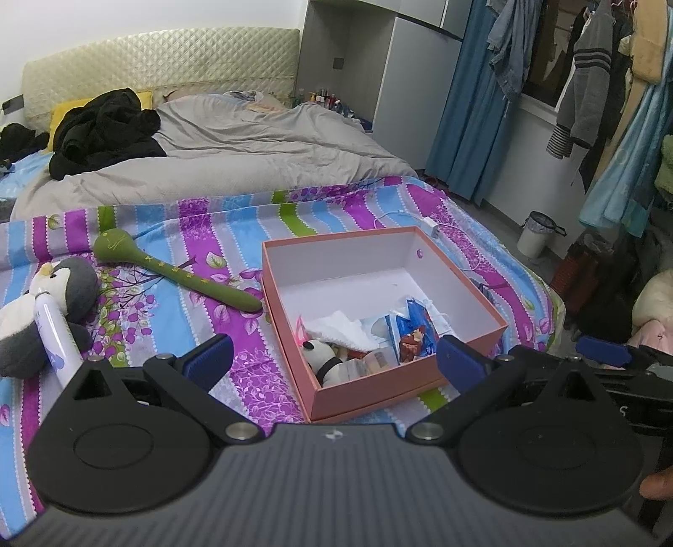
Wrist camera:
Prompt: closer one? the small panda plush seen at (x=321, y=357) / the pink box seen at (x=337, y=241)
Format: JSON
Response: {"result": "small panda plush"}

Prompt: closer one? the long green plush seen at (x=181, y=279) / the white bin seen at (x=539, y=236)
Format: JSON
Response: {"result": "long green plush"}

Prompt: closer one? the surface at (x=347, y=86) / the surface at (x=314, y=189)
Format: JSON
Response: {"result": "surface at (x=314, y=189)"}

